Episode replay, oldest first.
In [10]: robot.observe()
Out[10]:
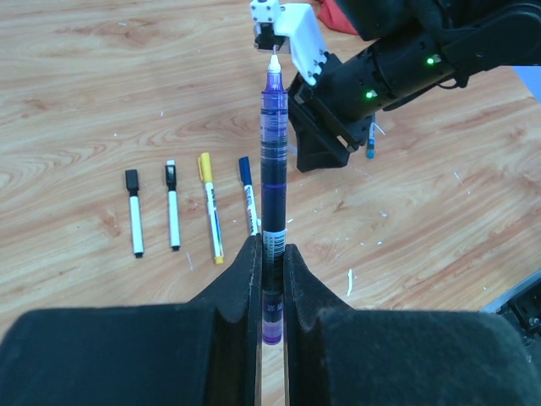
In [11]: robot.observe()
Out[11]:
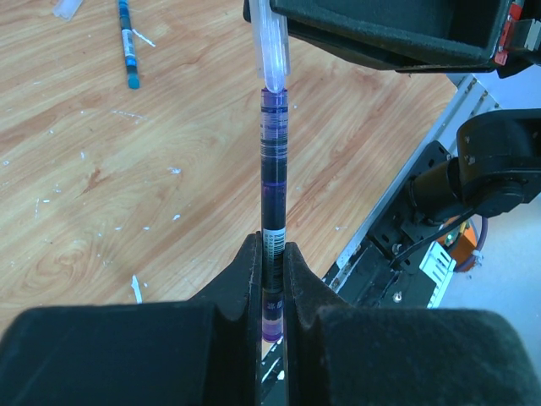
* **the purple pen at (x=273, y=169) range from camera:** 11.6cm
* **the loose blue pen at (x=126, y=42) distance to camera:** 30.6cm
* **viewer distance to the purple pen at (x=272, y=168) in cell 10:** 11.8cm
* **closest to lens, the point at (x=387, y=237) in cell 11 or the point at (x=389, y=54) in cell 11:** the point at (x=389, y=54) in cell 11
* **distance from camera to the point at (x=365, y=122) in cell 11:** 41.8cm
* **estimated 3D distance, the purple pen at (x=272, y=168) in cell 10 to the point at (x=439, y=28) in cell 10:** 19.3cm
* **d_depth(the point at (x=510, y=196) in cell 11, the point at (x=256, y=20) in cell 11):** 17.8cm
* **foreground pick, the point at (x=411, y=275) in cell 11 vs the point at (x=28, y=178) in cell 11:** the point at (x=28, y=178) in cell 11
